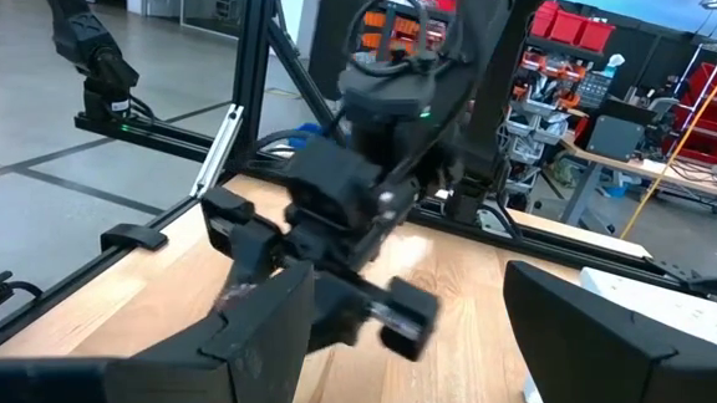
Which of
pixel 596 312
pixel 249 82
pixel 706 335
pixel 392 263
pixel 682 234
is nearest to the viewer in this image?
pixel 596 312

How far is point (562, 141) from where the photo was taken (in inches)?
79.44

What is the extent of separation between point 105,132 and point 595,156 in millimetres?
2056

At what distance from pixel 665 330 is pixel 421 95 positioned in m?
0.212

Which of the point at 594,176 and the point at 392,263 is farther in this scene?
the point at 594,176

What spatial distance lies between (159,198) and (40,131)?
103.3 centimetres

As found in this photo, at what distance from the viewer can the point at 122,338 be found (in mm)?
316

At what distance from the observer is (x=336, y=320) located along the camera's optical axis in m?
0.238

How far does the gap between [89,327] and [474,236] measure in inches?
19.31

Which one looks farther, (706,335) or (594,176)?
(594,176)

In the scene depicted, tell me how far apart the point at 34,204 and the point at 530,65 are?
235.5cm

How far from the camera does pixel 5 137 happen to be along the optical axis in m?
2.247

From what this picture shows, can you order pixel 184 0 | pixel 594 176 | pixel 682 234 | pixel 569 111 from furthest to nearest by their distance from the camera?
pixel 184 0
pixel 682 234
pixel 594 176
pixel 569 111

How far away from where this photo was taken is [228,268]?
42.5cm

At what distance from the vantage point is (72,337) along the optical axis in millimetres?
307

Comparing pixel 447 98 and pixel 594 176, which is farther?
pixel 594 176

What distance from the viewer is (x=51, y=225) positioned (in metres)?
1.663

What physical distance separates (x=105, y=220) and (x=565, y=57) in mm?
2265

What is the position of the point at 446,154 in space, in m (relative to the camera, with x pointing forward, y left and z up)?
(0.326, -0.072, 0.038)

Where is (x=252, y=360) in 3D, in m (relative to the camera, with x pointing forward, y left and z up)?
(0.066, 0.018, -0.026)

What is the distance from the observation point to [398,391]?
329mm

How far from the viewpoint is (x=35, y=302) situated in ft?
1.075

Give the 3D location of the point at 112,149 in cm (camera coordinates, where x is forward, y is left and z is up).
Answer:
(241.6, 146.1, 30.7)
